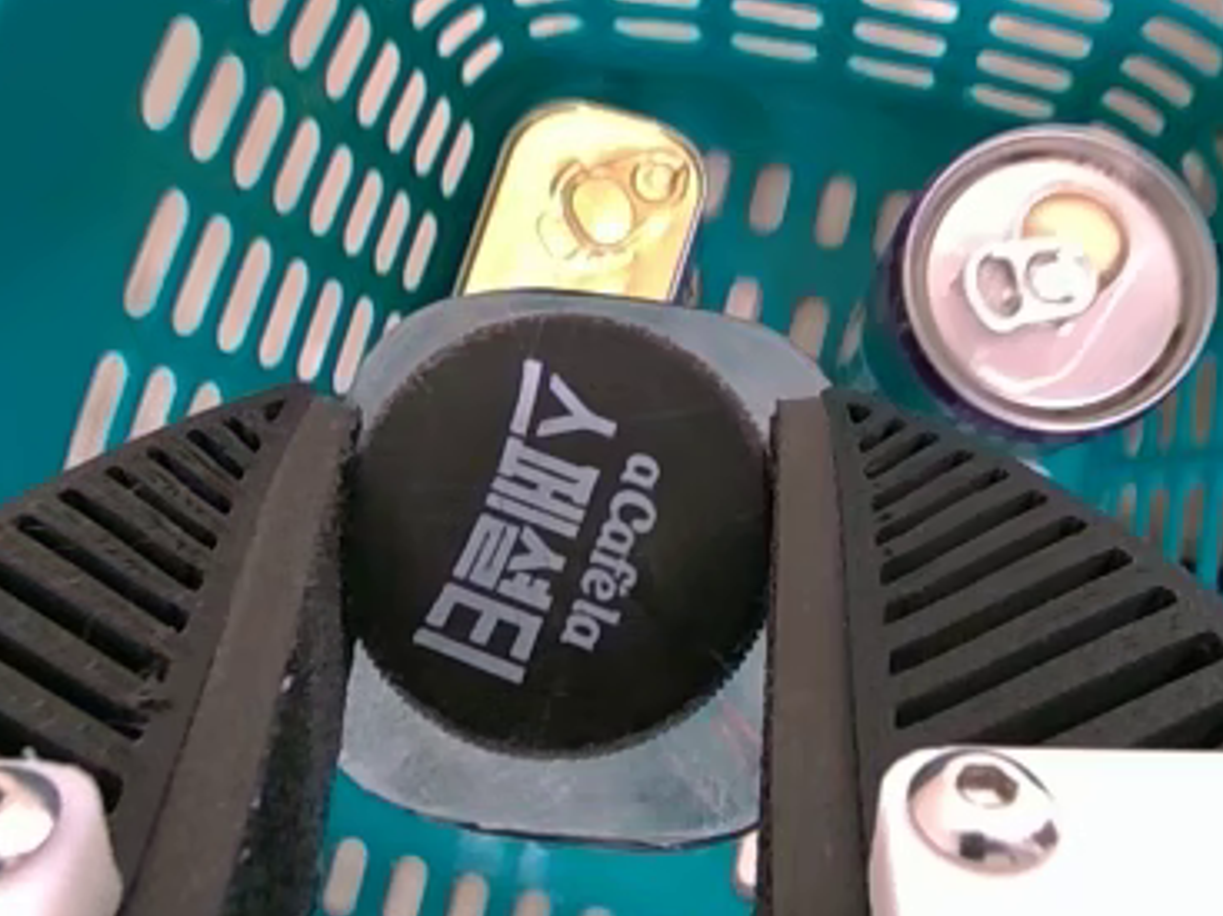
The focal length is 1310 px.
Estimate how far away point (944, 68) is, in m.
0.359
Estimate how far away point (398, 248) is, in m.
0.357
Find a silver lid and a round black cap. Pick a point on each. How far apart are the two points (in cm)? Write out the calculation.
Silver lid: at (1061, 264), depth ≈ 23.0 cm
Round black cap: at (558, 514), depth ≈ 11.3 cm
Difference across the image ≈ 8.4 cm
Depth difference = 23.0 - 11.3 = 11.7 cm
Distance = √(difference across the image² + depth difference²) = √(8.4² + 11.7²) = 14.4 cm
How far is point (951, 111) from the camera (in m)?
0.376
